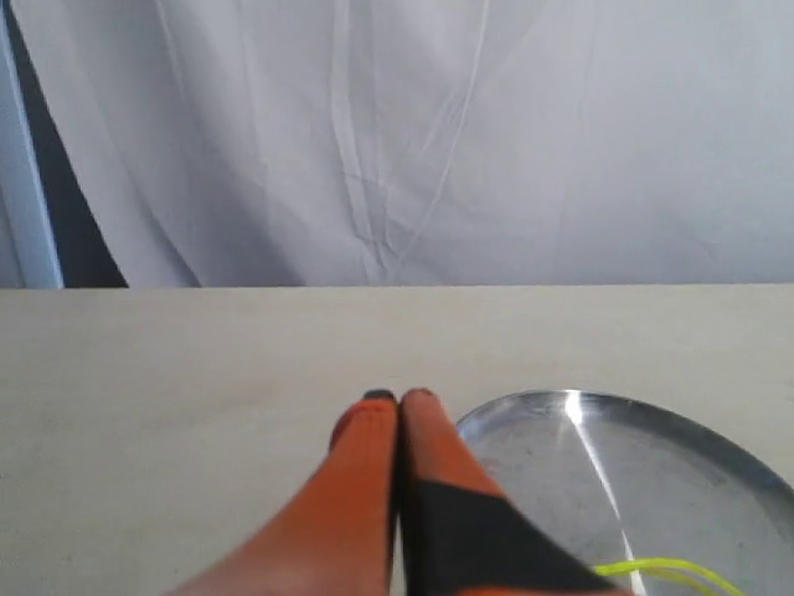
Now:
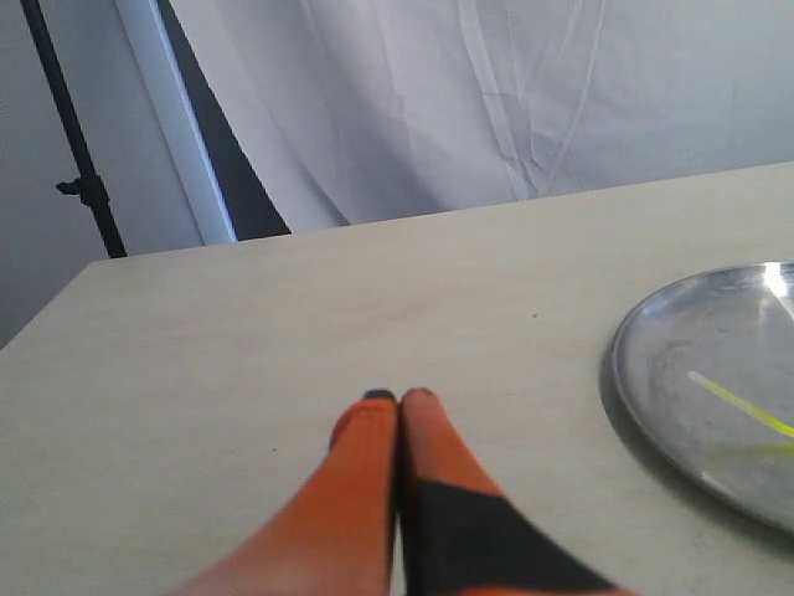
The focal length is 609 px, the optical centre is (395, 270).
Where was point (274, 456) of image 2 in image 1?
[68, 576]
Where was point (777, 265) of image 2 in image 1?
[577, 392]
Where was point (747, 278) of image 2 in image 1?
[553, 402]
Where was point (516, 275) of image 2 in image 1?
[356, 372]
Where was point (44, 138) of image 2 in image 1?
out of view
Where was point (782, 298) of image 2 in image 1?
[578, 426]
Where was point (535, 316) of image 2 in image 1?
hidden
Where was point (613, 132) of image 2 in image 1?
[460, 229]
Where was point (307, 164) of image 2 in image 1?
[155, 216]
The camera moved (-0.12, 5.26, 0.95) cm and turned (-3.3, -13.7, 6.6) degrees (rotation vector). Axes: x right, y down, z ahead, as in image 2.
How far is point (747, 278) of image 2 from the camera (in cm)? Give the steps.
In image 1: (553, 402)
Lens distortion: small
With the camera's turn undone = (553, 402) rotated by (3.3, 13.7, -6.6) degrees = (733, 347)
Disparity in y = 347 - 278 = 69 px
Pixels from centre = 347 - 270 = 77 px
Depth = (focal length * move down - pixels from centre * move ahead) / disparity = (609 * 5.26 - 77 * 0.95) / 69 = (3203.34 - 73.15) / 69 = 3130.19 / 69 = 45.4 cm
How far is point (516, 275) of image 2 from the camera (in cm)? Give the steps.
In image 1: (356, 372)
Lens distortion: small
With the camera's turn undone = (356, 372) rotated by (3.3, 13.7, -6.6) degrees = (512, 333)
Disparity in y = 333 - 275 = 58 px
Pixels from centre = 333 - 270 = 63 px
Depth = (focal length * move down - pixels from centre * move ahead) / disparity = (609 * 5.26 - 63 * 0.95) / 58 = (3203.34 - 59.85) / 58 = 3143.49 / 58 = 54.2 cm
